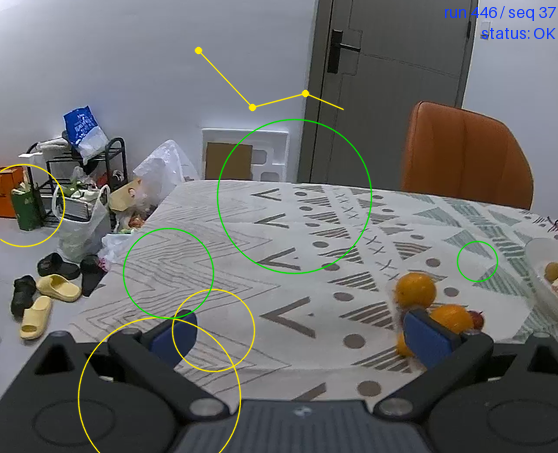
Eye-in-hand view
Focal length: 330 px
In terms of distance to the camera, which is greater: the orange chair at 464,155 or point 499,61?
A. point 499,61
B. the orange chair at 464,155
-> A
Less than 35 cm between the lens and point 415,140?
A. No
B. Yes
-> A
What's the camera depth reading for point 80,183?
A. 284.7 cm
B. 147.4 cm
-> B
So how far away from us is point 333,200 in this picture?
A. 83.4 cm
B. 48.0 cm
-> B
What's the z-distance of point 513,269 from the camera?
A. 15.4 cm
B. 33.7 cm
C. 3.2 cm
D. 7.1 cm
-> B
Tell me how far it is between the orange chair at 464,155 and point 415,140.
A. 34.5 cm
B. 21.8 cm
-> B
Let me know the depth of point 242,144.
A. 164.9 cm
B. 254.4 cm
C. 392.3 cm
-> A
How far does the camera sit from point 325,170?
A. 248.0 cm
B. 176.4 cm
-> B
